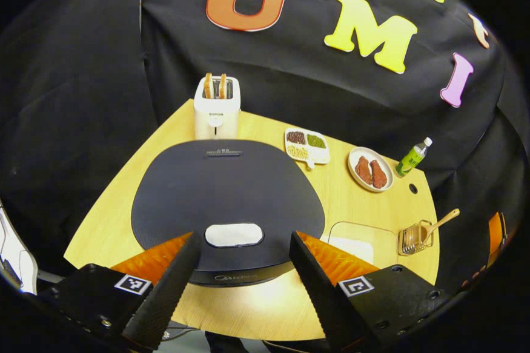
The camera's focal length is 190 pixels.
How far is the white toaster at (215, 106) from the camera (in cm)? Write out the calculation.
Physical span ≈ 11.6 cm
Opposite edges: (193, 106), (240, 106)
Span in pixels = 240 − 193 = 47 px
Depth = focal length × physical span ÷ span in pixels = 190 × 11.6 ÷ 47 = 46.9 cm
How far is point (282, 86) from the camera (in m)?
0.67
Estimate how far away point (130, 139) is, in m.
0.78
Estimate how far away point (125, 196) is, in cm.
39.0
